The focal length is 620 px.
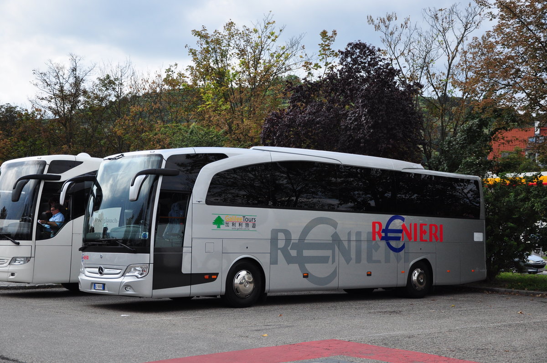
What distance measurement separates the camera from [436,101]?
29.4m

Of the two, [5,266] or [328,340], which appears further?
[5,266]

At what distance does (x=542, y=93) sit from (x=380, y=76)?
736 cm

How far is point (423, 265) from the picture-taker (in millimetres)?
17719

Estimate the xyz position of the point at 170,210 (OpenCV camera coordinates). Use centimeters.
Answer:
(-207, 58, 1246)

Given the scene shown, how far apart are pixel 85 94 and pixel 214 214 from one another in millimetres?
30996

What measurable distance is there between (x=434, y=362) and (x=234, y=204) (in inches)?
268

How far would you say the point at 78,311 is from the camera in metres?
12.0

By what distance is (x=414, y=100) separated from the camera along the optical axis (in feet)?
90.4

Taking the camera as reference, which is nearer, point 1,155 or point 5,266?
point 5,266

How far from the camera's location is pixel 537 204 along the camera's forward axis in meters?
18.0

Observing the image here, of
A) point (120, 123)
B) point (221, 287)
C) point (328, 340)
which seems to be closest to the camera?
point (328, 340)

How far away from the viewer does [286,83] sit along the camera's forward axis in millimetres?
27266

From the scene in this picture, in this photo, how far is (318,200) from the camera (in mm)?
15008

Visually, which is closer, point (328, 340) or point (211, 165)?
point (328, 340)

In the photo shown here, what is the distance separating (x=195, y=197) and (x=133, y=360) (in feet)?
19.3

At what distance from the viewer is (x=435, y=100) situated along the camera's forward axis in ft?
95.6

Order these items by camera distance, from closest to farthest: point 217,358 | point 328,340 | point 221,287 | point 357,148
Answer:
point 217,358 → point 328,340 → point 221,287 → point 357,148

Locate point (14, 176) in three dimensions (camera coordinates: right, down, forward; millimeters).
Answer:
(-6577, -116, 15820)

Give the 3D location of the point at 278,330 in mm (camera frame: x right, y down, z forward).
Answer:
(84, 2390, 9977)

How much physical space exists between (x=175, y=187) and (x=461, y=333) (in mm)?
6076

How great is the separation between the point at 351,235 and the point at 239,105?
24.1m

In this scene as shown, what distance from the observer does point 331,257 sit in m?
15.2
